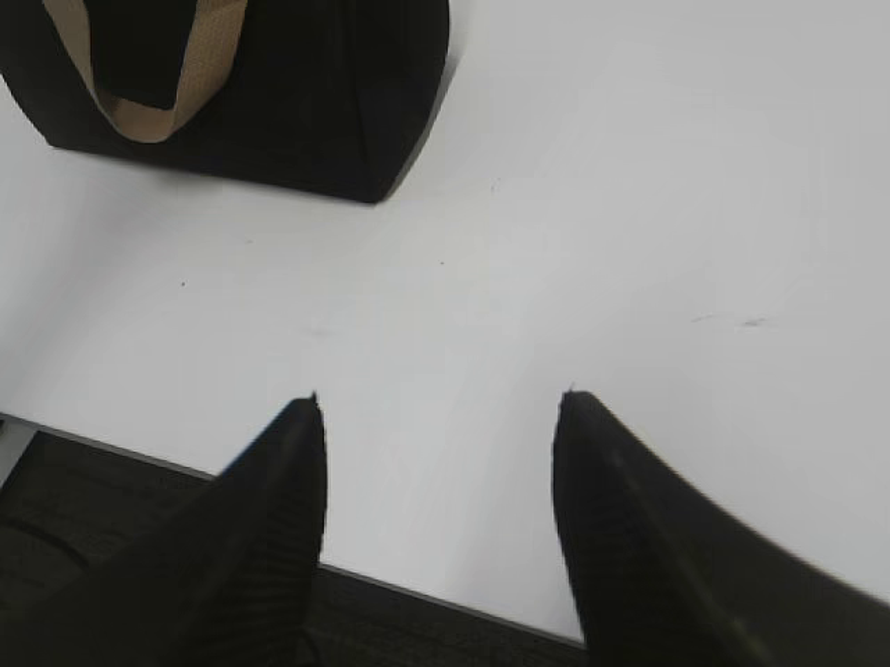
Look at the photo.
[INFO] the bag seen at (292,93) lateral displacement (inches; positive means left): 3
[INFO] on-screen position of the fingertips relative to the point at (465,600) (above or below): above
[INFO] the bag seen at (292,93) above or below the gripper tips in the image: above
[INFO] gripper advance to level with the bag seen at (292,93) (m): 0.29
